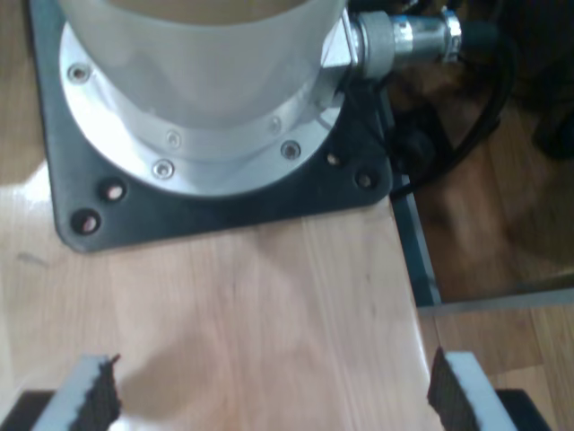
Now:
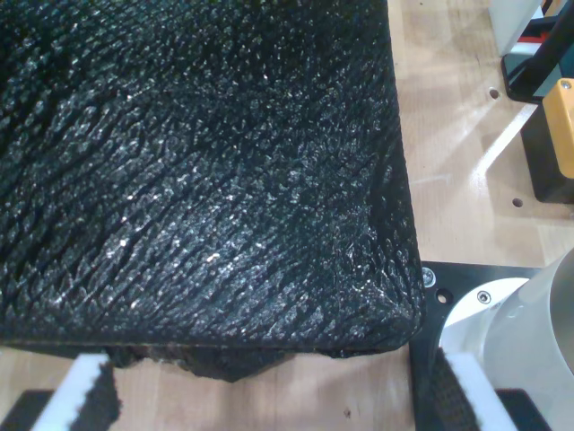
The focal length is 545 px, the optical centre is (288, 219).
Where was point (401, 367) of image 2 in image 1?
[26, 91]
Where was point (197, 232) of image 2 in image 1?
out of view
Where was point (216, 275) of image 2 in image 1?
out of view
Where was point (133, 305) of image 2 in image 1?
out of view
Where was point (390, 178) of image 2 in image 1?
out of view
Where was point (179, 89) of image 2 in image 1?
out of view
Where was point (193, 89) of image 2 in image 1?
out of view
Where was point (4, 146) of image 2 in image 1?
out of view
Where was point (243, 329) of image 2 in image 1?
out of view
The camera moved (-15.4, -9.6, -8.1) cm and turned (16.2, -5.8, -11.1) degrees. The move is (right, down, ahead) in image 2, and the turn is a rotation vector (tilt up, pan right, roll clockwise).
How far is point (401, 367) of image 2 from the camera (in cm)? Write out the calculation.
In image 1: (26, 91)
Lens distortion: small
With the camera's turn undone = (26, 91) rotated by (-16.2, 5.8, 11.1) degrees = (111, 209)
Disparity in x = 111 − 401 = -290 px
Pixels from centre = 111 − 288 = -177 px
Depth = (focal length × move right − pixels from centre × move ahead) ÷ disparity = (545 × (-15.4) − (-177) × (-8.1)) ÷ (-290) = (-8393 − 1433.7) ÷ (-290) = -9826.7 ÷ (-290) = 33.9 cm
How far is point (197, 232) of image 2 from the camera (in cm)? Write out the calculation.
In image 1: out of view, so can't triangulate
Depth by eye ≈ 26.1 cm
